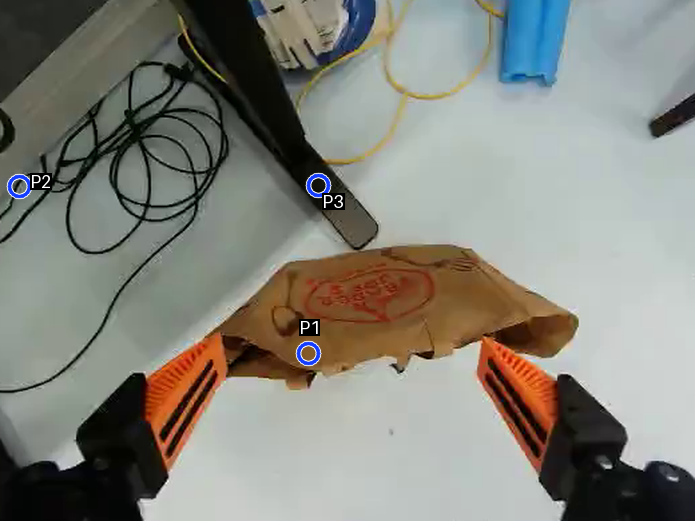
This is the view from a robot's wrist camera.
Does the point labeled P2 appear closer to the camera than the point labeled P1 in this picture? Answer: nope
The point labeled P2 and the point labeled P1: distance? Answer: Approximately 82.3 cm.
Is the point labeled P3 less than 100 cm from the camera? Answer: yep
